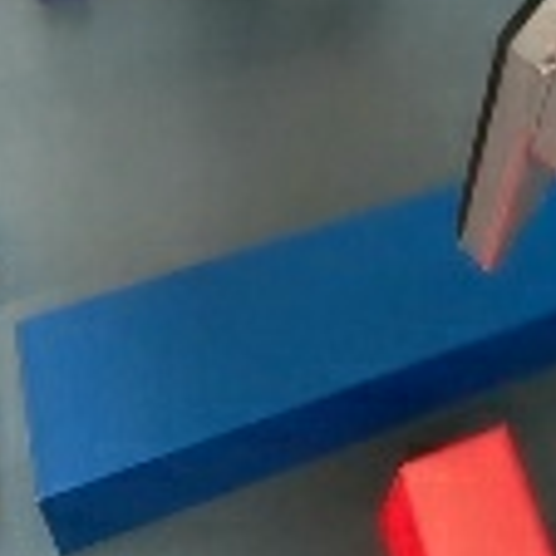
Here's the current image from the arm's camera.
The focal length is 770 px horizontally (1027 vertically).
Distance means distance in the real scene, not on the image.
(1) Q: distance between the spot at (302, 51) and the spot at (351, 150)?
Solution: 3.8 cm
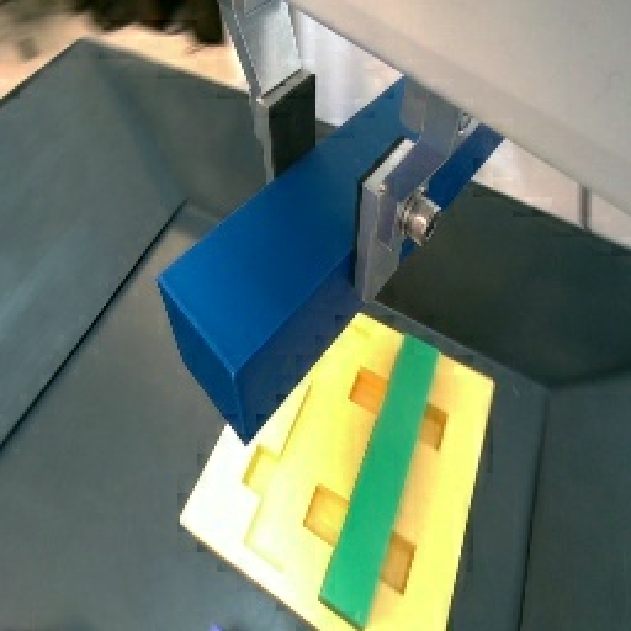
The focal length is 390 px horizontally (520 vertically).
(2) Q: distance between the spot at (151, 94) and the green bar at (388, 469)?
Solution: 46.2 cm
